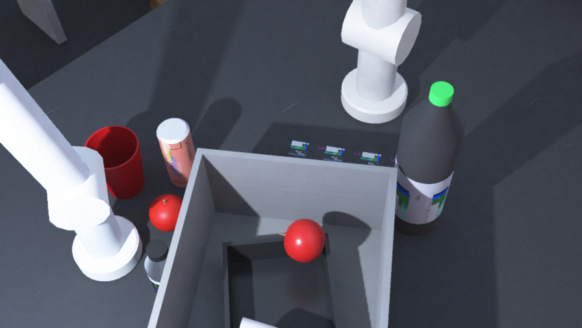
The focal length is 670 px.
1. Depth to pixel (x=490, y=159), please. In centimeters, please. Roughly is fine. Write numbers in words.
One hundred nineteen centimetres.
2. Let me know the depth of the cup @ (x=116, y=153). In centimeters, please. Roughly is fine. Write numbers in words.
One hundred sixteen centimetres.
3. Depth reading at the can @ (x=177, y=150) in centimeters? Roughly is fine. Write numbers in words.
One hundred eight centimetres.
4. depth check: pixel (x=367, y=241) beyond the bottle @ (x=427, y=161)? (Y/N)
Y.
5. depth check: pixel (x=93, y=269) vs pixel (x=460, y=92), which is farther
Pixel (x=460, y=92).
6. Report the depth value at pixel (x=339, y=264). In centimeters, please. Roughly is fine. Write numbers in words.
One hundred eight centimetres.
7. Can you tell how far pixel (x=369, y=323) is from the camera in centimeters? Roughly is fine. Write numbers in words.
One hundred two centimetres.
8. Distance of pixel (x=257, y=245) from the lens in centimeters? Roughly is fine. Write numbers in words.
One hundred four centimetres.
